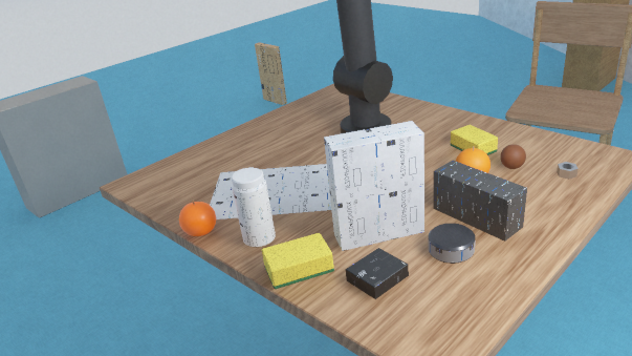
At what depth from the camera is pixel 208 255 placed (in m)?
1.08

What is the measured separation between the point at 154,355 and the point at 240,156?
0.95 meters

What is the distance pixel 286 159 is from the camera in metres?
1.39

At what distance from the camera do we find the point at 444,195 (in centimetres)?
108.3

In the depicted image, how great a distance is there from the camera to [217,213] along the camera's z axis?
1.20 metres

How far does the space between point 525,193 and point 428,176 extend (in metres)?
0.28

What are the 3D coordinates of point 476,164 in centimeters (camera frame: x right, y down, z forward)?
(34.2, -2.9, 115.8)

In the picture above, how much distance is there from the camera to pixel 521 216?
101.4 centimetres

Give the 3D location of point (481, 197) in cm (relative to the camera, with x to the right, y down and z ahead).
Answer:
(30.8, 3.7, 100.7)

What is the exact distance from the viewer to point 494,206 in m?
0.99

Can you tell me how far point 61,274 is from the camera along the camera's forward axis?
2.47 m

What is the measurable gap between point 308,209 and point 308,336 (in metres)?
0.94

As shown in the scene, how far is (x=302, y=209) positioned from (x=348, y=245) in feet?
0.60

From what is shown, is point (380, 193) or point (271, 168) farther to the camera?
point (271, 168)

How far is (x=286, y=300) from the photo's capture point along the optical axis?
0.93m

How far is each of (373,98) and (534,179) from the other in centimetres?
43.4

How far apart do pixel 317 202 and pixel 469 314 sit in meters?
0.45

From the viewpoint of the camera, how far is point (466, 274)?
935 millimetres

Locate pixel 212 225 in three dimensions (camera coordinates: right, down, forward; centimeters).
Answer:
(-20.5, 9.4, 111.3)
